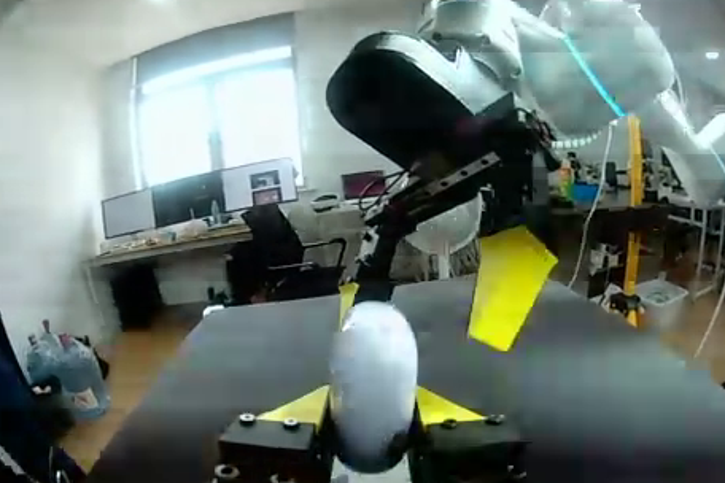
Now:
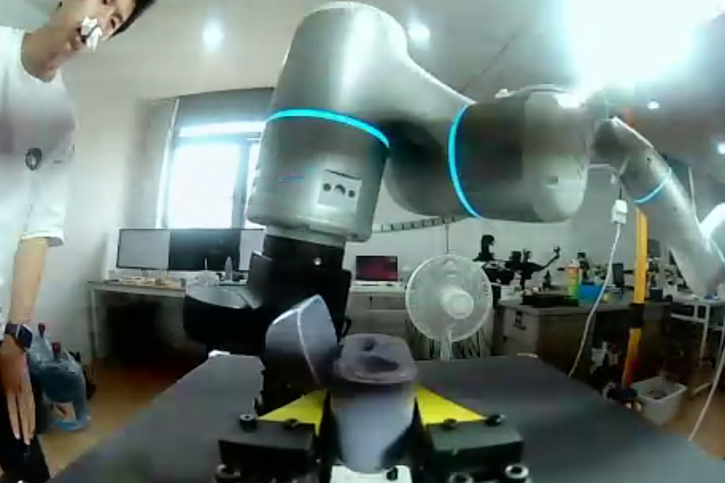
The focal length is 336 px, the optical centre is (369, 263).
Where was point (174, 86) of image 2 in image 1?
[127, 47]
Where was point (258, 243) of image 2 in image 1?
[242, 181]
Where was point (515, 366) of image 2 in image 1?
hidden
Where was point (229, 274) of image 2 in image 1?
[217, 217]
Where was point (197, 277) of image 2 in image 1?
[186, 227]
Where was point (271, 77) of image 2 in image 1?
[224, 15]
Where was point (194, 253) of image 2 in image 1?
[179, 205]
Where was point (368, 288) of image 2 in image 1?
[357, 206]
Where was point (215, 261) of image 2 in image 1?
[200, 208]
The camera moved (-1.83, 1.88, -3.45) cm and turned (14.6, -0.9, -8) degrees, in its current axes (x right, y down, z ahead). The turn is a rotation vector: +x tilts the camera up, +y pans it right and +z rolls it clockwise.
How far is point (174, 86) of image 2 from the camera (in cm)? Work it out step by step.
Match in image 1: (127, 47)
Lens distortion: too large to triangulate
Depth ≈ 236.3 cm
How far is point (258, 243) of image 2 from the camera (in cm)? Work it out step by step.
Match in image 1: (242, 181)
Lens distortion: too large to triangulate
Depth ≈ 241.6 cm
